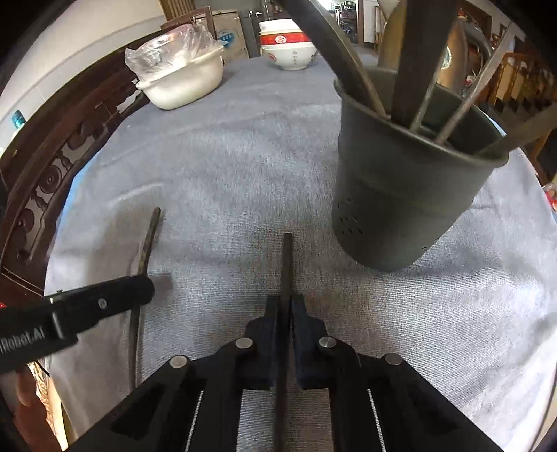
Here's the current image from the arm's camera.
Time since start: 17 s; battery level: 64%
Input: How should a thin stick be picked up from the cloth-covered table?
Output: Grip it gently near its middle
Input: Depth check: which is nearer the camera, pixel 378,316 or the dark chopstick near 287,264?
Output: Pixel 378,316.
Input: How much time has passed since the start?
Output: 17 seconds have passed since the start.
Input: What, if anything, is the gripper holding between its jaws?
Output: Nothing clearly held
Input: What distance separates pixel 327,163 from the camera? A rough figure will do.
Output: 18 cm.
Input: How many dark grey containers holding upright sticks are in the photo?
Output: One
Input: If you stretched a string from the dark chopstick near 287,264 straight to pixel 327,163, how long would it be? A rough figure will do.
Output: 10 cm.
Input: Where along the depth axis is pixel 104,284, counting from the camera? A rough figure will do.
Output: 8 cm.
